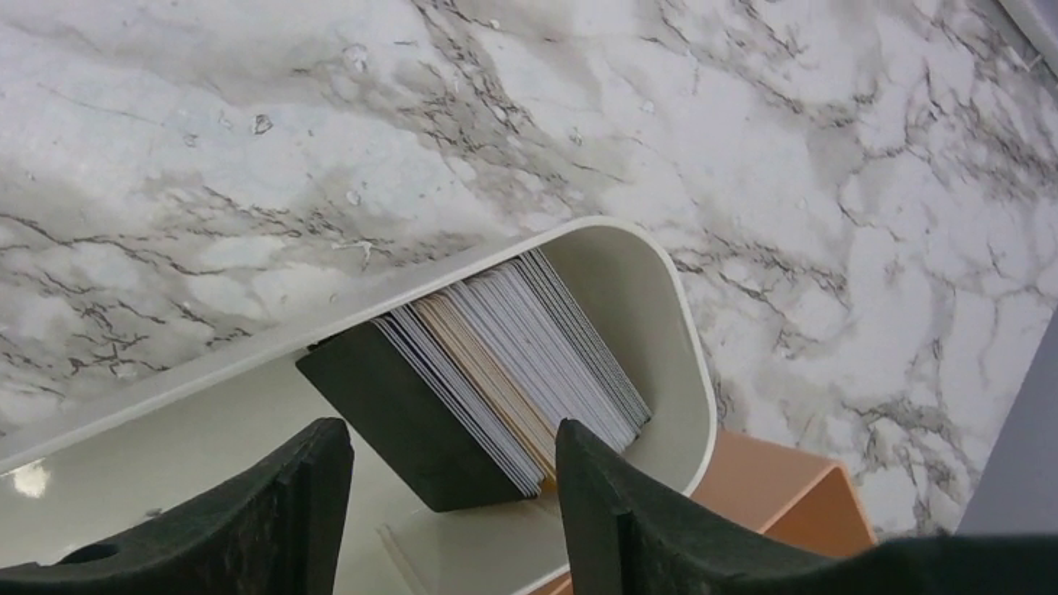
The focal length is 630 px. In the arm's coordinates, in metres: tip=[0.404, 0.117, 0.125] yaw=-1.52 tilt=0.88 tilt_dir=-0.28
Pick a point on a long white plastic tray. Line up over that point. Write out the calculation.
Long white plastic tray: at (2, 507)
Where the gripper would land: (381, 394)
Gap right in the picture: about -0.124 m
Gap up in the picture: about -0.036 m
Picture right, in the arm's axes = (cos(yaw), sin(yaw)) = (cos(-1.52), sin(-1.52)) = (0.051, -0.999)
Picture up, in the arm's axes = (-sin(yaw), cos(yaw)) = (0.999, 0.051)
Move = gap right * picture right + gap up * picture up = -0.124 * (0.051, -0.999) + (-0.036) * (0.999, 0.051) = (-0.042, 0.122) m
Target = tip + move = (0.404, 0.117) + (-0.042, 0.122) = (0.362, 0.239) m
Distance to move = sqrt((-0.042)^2 + 0.122^2) = 0.129 m
Lined up before moving (within 0.02 m)? 0.129 >= 0.02, so no
